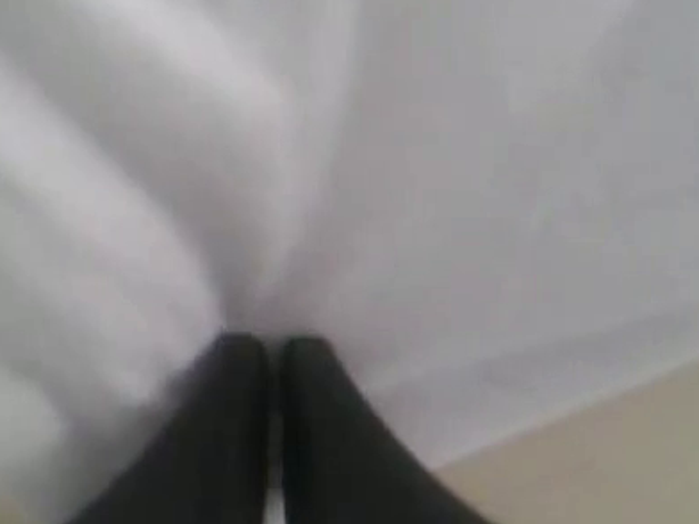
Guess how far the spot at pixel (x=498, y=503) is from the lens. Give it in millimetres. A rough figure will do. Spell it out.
one hundred thirty-five millimetres
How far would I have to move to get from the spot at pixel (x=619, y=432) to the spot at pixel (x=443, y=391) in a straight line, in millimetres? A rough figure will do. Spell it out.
twenty-eight millimetres
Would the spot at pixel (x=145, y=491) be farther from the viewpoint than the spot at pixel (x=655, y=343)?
no
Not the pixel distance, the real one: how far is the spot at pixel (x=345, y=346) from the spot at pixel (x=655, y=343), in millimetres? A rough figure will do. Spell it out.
forty-seven millimetres
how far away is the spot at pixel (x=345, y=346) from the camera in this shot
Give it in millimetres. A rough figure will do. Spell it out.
one hundred thirty millimetres
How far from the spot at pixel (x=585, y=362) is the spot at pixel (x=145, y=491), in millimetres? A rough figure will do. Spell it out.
seventy-eight millimetres
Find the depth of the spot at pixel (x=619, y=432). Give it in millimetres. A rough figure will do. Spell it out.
one hundred thirty-eight millimetres
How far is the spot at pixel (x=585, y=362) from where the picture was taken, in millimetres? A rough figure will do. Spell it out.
one hundred thirty-six millimetres
